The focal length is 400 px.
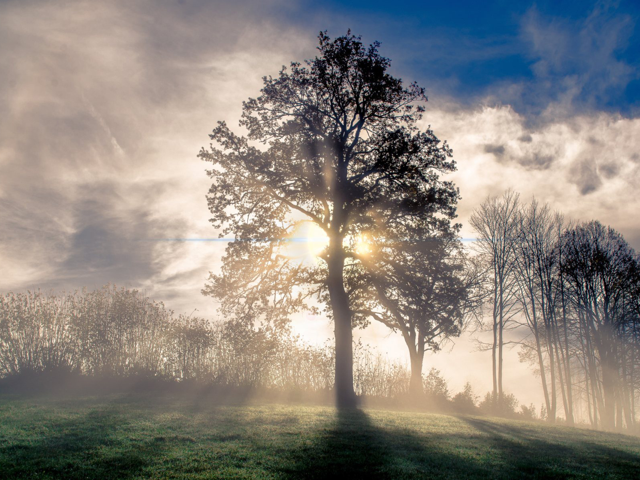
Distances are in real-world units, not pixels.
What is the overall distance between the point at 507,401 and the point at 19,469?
87.4 ft

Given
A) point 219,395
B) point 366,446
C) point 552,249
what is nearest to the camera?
point 366,446

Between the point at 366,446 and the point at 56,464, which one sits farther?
the point at 366,446

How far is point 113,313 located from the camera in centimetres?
1876

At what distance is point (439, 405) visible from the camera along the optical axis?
75.6ft

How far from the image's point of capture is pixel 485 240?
26642 mm

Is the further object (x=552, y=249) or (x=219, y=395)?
(x=552, y=249)

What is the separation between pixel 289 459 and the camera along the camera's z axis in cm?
644

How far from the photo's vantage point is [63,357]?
18.2 m

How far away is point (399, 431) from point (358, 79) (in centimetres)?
1397

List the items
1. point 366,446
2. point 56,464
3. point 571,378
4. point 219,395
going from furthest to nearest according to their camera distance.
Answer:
point 571,378 > point 219,395 > point 366,446 > point 56,464

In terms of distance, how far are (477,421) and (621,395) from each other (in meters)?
22.3

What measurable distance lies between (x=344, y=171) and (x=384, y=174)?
1.74 meters

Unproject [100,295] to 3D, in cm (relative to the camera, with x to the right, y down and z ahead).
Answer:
(-1030, 261, 1904)

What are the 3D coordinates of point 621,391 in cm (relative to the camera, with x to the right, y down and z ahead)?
(2139, 1075, 2808)

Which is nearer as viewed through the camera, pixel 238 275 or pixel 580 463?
pixel 580 463

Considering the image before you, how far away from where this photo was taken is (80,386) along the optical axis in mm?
17150

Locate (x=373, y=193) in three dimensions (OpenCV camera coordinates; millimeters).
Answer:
(2328, -2036, 17349)

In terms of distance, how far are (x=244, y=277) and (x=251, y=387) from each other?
191 inches

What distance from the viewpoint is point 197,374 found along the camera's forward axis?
18095 millimetres

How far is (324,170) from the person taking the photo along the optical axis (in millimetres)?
16950

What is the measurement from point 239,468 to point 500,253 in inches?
958

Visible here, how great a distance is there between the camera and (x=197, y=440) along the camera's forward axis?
298 inches
